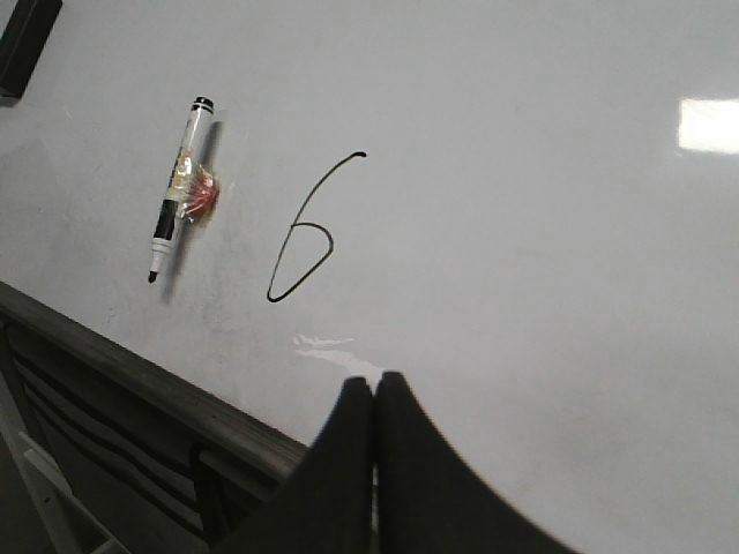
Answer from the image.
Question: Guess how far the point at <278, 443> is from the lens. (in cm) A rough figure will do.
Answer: 32 cm

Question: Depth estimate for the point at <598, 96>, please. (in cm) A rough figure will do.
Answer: 28 cm

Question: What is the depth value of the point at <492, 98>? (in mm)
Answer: 311 mm

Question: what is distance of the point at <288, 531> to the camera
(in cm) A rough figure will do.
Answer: 6 cm

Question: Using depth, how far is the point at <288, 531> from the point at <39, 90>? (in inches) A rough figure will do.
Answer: 28 in

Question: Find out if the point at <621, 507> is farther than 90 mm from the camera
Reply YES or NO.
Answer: YES

